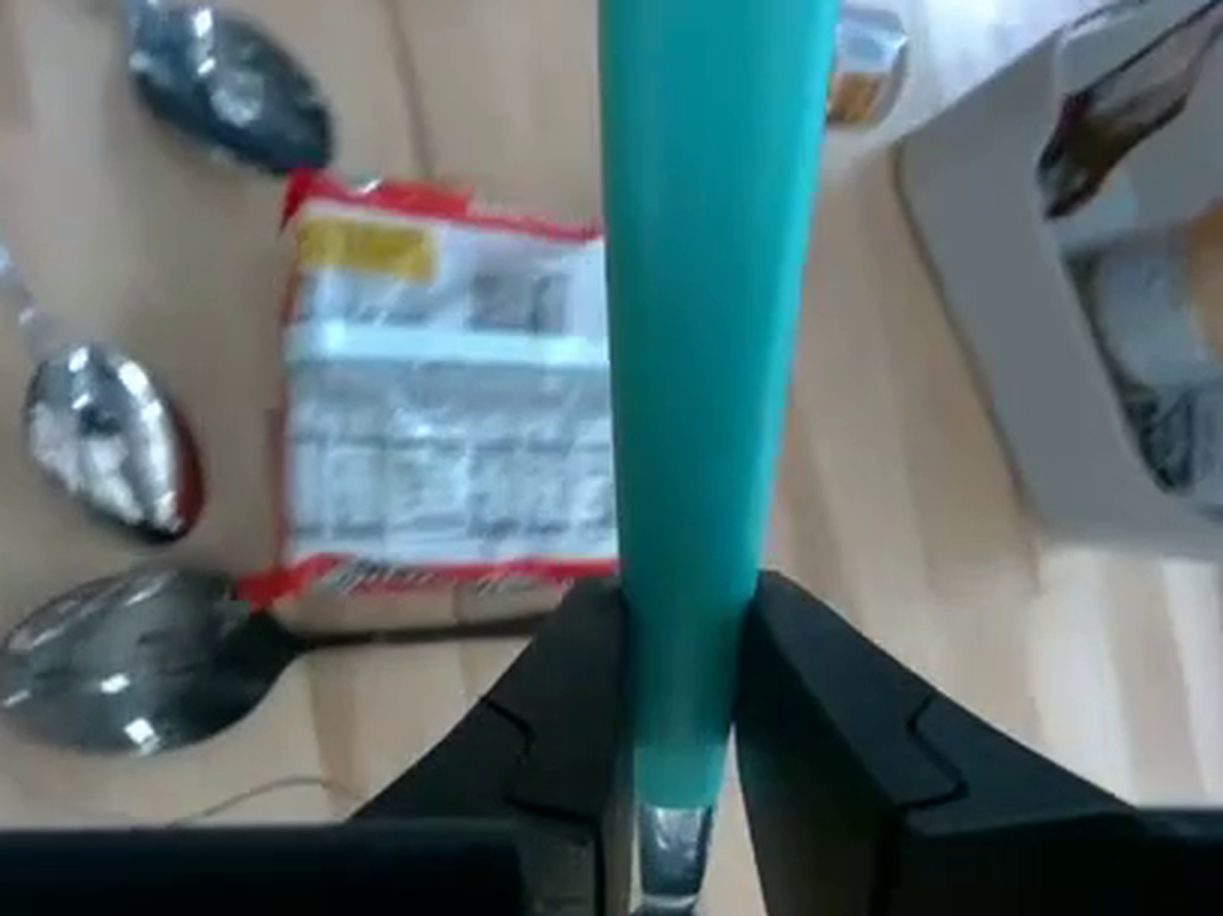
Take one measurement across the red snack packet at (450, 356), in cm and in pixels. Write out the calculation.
Actual size ≈ 10.1 cm
Opposite edges: (448, 570), (453, 191)
Size in pixels = sqrt((453 - 448)^2 + (570 - 191)^2) = 379 px
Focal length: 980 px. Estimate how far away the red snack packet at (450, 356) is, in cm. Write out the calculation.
Distance from the camera = focal length * actual size / size in pixels = 980 * 10.1 / 379 = 26.1 cm
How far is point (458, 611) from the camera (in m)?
0.283
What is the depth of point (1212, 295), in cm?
29.3
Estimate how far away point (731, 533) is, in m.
0.086
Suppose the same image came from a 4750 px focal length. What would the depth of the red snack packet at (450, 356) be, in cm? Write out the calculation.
Distance from the camera = focal length * actual size / size in pixels = 4750 * 10.1 / 379 = 126.6 cm
